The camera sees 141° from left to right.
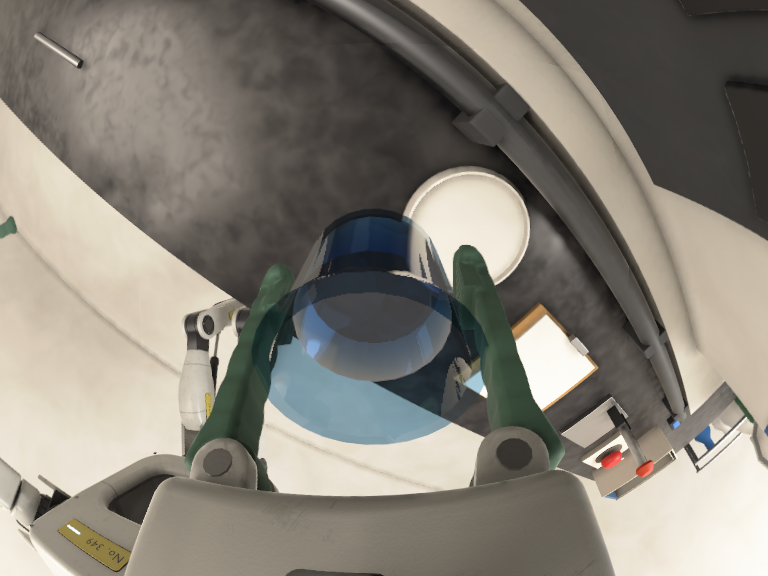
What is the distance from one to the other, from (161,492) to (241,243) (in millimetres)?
404

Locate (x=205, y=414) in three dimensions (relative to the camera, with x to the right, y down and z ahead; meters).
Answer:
(-0.542, 0.384, 0.786)

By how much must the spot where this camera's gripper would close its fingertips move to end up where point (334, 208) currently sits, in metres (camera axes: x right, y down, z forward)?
(-0.057, -0.097, 0.208)

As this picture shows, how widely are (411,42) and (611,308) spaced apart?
0.529 meters

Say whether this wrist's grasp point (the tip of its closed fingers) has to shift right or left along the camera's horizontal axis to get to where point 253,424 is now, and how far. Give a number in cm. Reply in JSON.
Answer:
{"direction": "left", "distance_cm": 4.0}

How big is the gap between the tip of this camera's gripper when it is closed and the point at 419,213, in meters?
0.229

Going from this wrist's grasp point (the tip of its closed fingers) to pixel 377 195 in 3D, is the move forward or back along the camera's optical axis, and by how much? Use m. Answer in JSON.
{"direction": "forward", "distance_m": 0.200}

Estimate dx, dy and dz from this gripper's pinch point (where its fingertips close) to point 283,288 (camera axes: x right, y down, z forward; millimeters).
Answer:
(-46, 4, -22)

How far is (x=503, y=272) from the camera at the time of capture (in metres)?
0.421

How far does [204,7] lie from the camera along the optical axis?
236 millimetres

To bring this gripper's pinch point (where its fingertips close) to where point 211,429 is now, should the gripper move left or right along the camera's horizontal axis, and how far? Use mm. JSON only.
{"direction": "left", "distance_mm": 47}

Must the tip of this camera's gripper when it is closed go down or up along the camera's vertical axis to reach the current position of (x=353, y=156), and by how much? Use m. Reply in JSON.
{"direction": "up", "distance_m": 0.154}

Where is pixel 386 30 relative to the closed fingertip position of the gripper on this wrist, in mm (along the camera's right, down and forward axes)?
(8, -231, 40)

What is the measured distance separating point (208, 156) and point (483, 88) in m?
0.341

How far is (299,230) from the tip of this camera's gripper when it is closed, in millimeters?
256

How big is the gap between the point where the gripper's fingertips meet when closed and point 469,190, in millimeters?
249

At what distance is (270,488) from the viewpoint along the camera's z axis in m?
0.077

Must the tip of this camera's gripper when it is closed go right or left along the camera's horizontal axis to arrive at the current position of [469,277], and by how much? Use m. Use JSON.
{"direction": "right", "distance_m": 0.046}

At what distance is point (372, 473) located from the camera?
2231 millimetres

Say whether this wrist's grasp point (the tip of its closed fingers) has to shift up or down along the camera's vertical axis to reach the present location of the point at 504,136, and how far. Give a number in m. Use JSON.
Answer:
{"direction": "up", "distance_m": 0.146}
